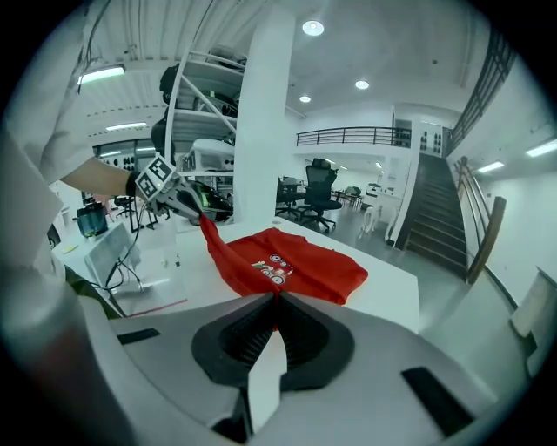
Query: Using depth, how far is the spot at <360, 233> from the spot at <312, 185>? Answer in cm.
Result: 123
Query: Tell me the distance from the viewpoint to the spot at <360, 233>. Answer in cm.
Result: 216
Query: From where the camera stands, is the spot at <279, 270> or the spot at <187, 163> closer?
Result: spot at <279, 270>
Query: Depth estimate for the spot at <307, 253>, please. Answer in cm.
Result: 42
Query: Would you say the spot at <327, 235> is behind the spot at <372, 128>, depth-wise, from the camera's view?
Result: No
